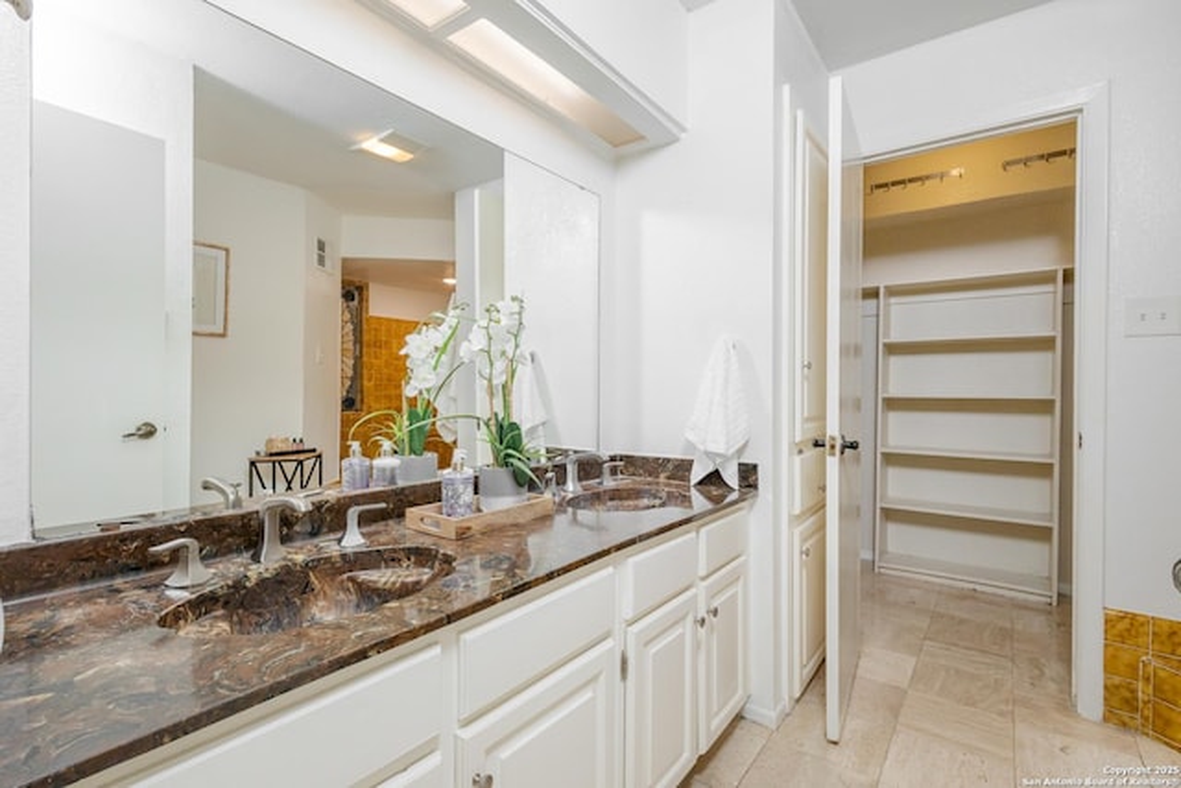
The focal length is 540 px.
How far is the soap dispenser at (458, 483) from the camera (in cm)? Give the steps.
Endpoints: (458, 448), (458, 518)
Real span ≈ 16.9 cm
Apparent span = 518 - 448 = 70 px
Depth = focal length * real span / apparent span = 540 * 16.9 / 70 = 130.4 cm
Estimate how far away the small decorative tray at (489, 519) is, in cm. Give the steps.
Endpoints: (405, 525), (554, 512)
Real span ≈ 36.7 cm
Apparent span = sqrt((554 - 405)^2 + (525 - 512)^2) = 150 px
Depth = focal length * real span / apparent span = 540 * 36.7 / 150 = 132.1 cm
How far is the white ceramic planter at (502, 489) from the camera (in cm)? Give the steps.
Endpoints: (477, 489), (527, 489)
Real span ≈ 14.8 cm
Apparent span = 527 - 477 = 50 px
Depth = focal length * real span / apparent span = 540 * 14.8 / 50 = 159.8 cm
